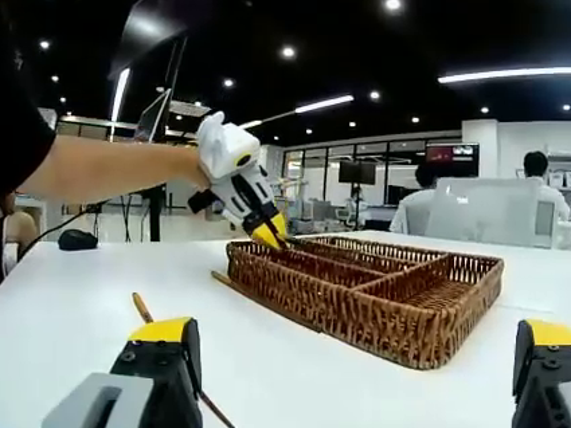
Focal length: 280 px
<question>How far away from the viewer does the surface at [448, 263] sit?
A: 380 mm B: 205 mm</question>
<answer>A</answer>
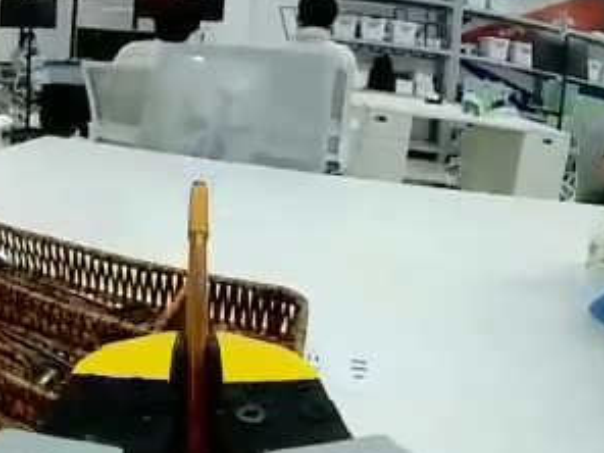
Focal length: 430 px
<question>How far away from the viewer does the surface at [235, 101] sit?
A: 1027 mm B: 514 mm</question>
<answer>A</answer>
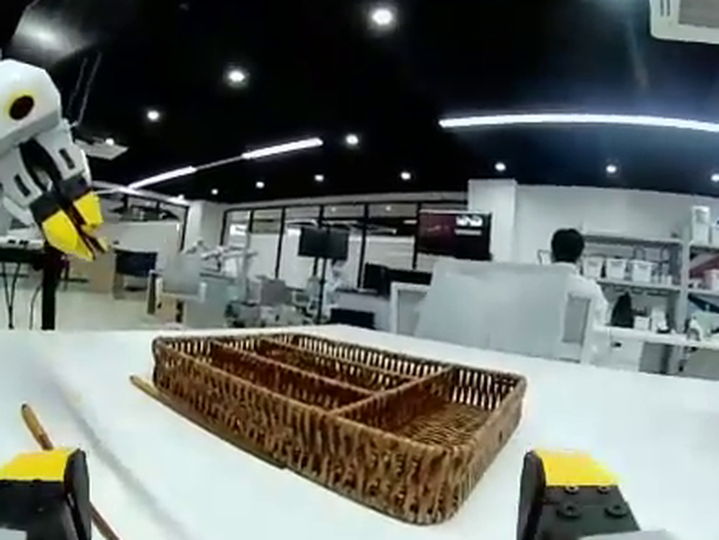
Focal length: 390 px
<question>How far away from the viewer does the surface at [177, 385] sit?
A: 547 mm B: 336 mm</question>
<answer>B</answer>
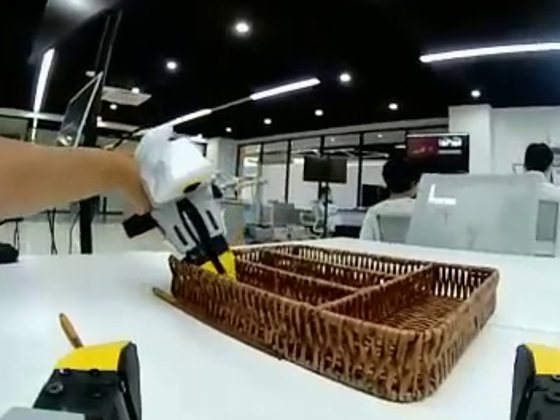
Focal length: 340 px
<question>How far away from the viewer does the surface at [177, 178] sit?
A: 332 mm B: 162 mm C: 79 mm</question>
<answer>A</answer>
